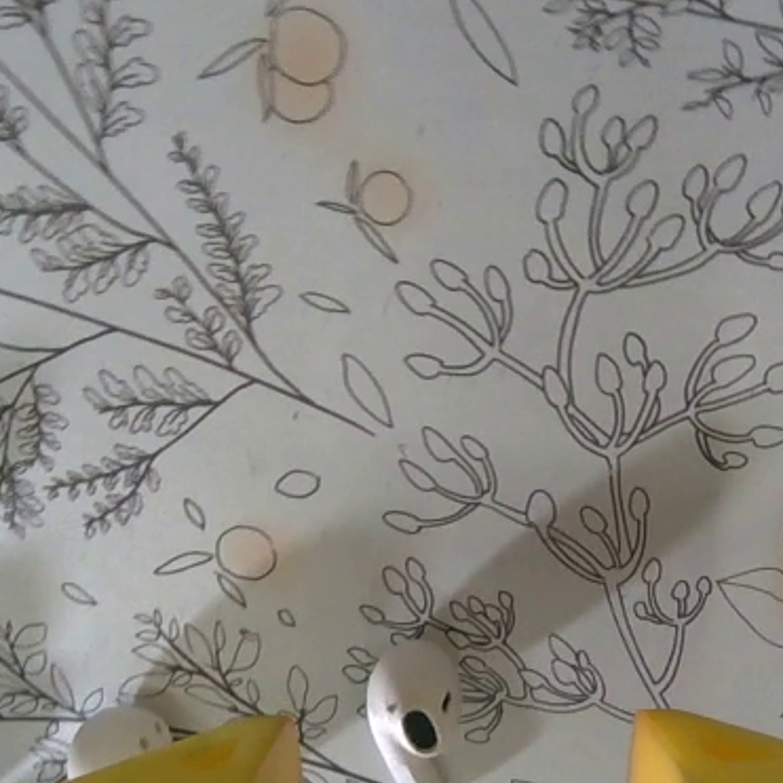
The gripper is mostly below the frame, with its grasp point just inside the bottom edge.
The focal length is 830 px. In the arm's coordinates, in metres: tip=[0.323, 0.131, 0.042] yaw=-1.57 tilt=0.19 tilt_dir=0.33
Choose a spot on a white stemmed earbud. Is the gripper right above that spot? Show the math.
White stemmed earbud: pixel (414, 682)
Going straight down, the gripper lands at: (475, 625)
Error right in the picture ≈ -0.009 m
Error up in the picture ≈ -0.005 m
Picture right, in the arm's axes = (cos(yaw), sin(yaw)) = (cos(-1.57), sin(-1.57)) = (0.001, -1.000)
Picture up, in the arm's axes = (-sin(yaw), cos(yaw)) = (1.000, 0.001)
Move = error right × picture right + error up × picture up = -0.009 × (0.001, -1.000) + (-0.005) × (1.000, 0.001) = (-0.005, 0.009) m
New position = tip + move = (0.323, 0.131) + (-0.005, 0.009) = (0.318, 0.140) m
Length of the move = √((-0.005)² + 0.009²) = 0.010 m
Lined up (within 0.02 m)? 0.010 < 0.02, so yes
